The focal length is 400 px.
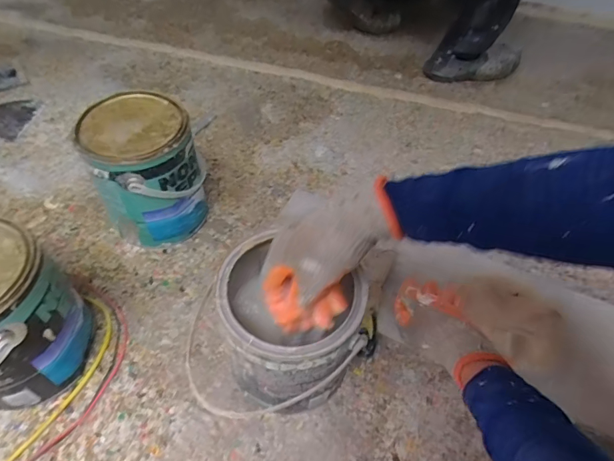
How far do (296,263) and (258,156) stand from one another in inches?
20.72

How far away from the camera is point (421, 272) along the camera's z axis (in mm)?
671

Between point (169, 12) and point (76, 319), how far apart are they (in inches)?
43.35

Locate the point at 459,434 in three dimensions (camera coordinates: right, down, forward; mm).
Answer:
(198, 265, 526)

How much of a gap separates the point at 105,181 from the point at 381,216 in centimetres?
42.9

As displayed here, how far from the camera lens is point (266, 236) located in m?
0.471

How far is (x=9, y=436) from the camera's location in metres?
0.504

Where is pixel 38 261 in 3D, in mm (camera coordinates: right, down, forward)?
(-293, 34, 442)

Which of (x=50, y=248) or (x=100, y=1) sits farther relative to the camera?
(x=100, y=1)

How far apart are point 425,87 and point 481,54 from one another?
0.509 ft

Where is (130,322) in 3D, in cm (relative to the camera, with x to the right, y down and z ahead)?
(-26.3, 13.7, 60.2)

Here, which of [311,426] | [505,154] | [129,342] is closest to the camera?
[311,426]

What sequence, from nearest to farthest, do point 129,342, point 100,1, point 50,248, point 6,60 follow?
point 129,342 → point 50,248 → point 6,60 → point 100,1

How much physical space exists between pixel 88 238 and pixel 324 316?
19.51 inches

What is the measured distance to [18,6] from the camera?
4.093 feet

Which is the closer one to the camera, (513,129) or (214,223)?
(214,223)

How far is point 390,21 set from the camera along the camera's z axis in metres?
1.198

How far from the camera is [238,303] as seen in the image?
0.517 meters

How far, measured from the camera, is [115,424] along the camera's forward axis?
0.517 meters

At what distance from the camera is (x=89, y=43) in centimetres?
112.8

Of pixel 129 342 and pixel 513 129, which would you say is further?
pixel 513 129

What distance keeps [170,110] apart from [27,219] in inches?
13.64

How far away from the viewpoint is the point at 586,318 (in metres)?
0.606
